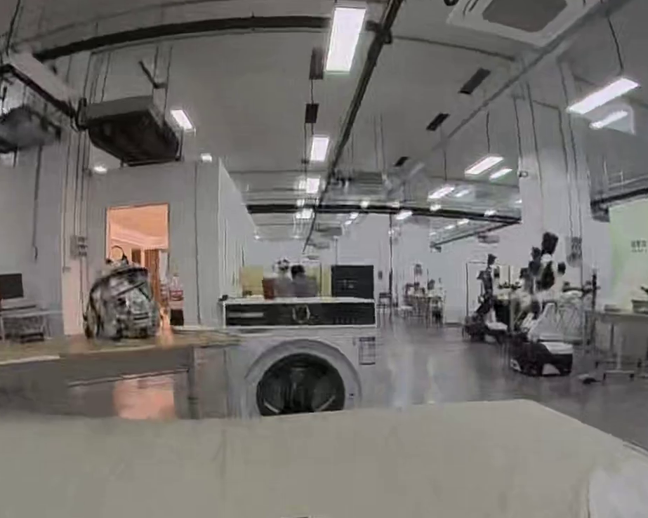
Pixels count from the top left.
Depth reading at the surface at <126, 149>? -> 5.72m
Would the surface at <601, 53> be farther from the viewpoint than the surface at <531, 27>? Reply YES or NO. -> YES
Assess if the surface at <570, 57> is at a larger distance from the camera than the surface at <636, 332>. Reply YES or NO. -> YES
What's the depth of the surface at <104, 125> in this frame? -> 4.96m
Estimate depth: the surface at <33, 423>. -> 0.77m
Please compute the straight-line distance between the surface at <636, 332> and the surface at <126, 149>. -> 7.87m
